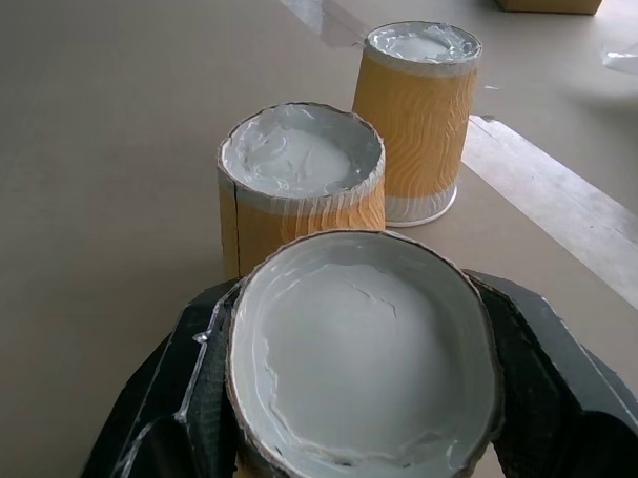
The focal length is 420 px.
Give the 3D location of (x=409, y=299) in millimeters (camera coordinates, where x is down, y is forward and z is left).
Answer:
(13, 85, -18)

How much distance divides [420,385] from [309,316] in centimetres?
2.4

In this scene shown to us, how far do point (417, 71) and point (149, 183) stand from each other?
160 mm

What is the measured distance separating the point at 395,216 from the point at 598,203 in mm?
121

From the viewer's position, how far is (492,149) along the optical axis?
270 millimetres

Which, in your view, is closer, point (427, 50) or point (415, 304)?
point (415, 304)

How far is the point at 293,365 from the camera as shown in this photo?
76mm

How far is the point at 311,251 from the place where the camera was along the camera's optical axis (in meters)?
0.090

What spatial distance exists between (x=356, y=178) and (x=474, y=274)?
47 mm

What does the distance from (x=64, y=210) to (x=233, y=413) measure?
0.207 meters

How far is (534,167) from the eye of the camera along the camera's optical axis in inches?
10.16

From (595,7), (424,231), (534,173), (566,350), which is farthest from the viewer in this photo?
(595,7)

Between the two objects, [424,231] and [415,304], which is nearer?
[415,304]

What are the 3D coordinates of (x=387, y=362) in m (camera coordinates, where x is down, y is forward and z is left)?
(0.023, 0.077, -0.013)

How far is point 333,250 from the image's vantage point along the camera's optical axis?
91 mm

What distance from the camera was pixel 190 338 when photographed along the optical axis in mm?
71

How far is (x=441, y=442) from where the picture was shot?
6.7 cm

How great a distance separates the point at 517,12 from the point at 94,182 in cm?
44.6

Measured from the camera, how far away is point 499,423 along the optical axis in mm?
67

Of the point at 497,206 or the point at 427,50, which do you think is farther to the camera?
the point at 497,206

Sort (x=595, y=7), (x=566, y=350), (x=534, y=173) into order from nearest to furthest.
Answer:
(x=566, y=350), (x=534, y=173), (x=595, y=7)

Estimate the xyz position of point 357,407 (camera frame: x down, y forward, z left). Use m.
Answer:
(0.029, 0.072, -0.007)

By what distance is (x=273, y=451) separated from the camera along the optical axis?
0.065 metres
